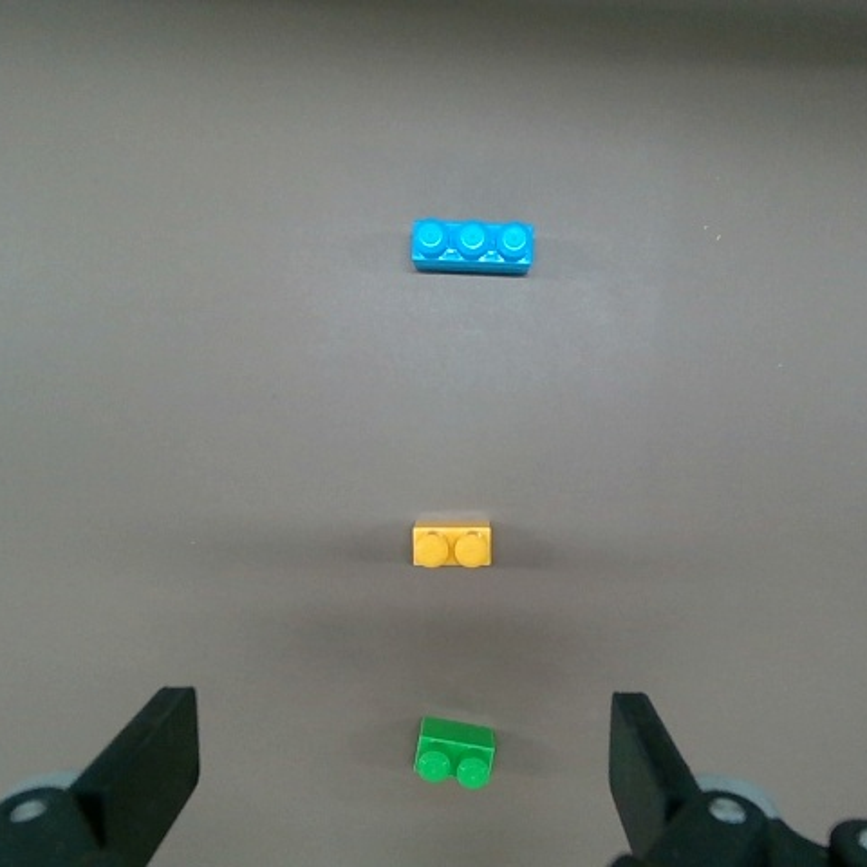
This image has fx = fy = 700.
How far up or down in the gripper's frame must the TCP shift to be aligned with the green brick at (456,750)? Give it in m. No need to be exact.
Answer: Shift 0.22 metres down.
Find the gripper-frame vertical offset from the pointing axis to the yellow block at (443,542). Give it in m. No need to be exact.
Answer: It's 0.05 metres down in the gripper's frame.
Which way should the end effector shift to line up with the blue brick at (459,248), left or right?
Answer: Going by the photo, right.
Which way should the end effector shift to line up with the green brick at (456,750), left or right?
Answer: Going by the photo, right.
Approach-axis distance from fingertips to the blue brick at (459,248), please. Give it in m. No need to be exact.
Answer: Close to 0.39 metres.
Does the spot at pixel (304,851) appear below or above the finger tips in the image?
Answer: The spot at pixel (304,851) appears below the finger tips in the image.
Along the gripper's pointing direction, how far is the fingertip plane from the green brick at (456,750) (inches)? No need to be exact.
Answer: Around 15 inches forward.
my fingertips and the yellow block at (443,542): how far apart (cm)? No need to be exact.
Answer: Something like 39 centimetres.
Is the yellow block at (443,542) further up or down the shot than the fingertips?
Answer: The yellow block at (443,542) is further up in the shot.
